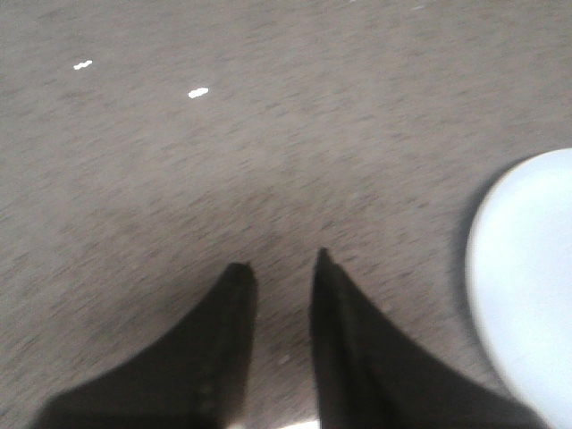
How far does the camera sit from the surface at x=121, y=385?
a: 6.4 centimetres b: 22.0 centimetres c: 11.9 centimetres
a
Distance between the surface at x=187, y=155 and the surface at x=155, y=128 please
Give it in centimeters.
2.7 centimetres
What's the depth of the surface at x=49, y=374 in this frame?
a: 22.8 centimetres b: 35.3 centimetres
a
Distance of the surface at x=49, y=374 relative to the surface at x=129, y=332?
a: 3.0 centimetres b: 2.0 centimetres c: 1.4 centimetres d: 4.3 centimetres
d
The surface at x=95, y=373 from the surface at x=327, y=410, distance?
a: 17.7 centimetres b: 9.5 centimetres c: 5.1 centimetres
a
The surface at x=187, y=155 is it farther from camera than the surface at x=95, y=373?
a: Yes b: No
a
